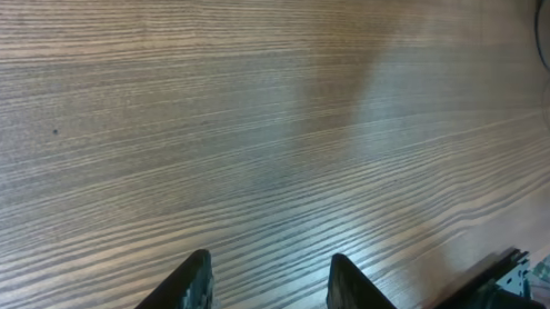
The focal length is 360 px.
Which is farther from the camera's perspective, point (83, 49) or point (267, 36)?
point (267, 36)

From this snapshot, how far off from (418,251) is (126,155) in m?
0.376

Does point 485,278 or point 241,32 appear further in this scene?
point 485,278

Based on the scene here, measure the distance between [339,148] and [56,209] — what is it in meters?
0.256

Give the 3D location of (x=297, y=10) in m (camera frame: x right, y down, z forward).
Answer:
(0.021, -0.135, 0.334)

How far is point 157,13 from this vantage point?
26.6 centimetres

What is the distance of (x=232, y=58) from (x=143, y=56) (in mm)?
73

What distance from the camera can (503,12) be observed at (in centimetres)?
53.9

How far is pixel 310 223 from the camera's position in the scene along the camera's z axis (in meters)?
0.362

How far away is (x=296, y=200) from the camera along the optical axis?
1.147ft

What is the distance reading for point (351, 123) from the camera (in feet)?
1.256

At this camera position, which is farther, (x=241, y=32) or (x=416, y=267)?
(x=416, y=267)

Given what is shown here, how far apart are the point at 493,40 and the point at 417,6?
18.6 cm

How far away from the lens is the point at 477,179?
529mm

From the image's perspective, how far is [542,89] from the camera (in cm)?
62.7

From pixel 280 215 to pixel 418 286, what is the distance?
0.249 meters

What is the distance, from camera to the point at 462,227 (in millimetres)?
518

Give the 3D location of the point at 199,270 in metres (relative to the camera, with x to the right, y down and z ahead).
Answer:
(-0.017, 0.026, 0.080)

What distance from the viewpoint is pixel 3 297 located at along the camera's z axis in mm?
229

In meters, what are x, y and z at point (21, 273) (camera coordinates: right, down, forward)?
(-0.164, 0.077, 0.233)

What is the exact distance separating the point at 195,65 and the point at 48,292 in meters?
0.191

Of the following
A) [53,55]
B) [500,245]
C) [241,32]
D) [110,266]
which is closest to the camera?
[53,55]

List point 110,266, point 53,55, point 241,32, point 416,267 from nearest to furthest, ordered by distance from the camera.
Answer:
point 53,55 < point 110,266 < point 241,32 < point 416,267
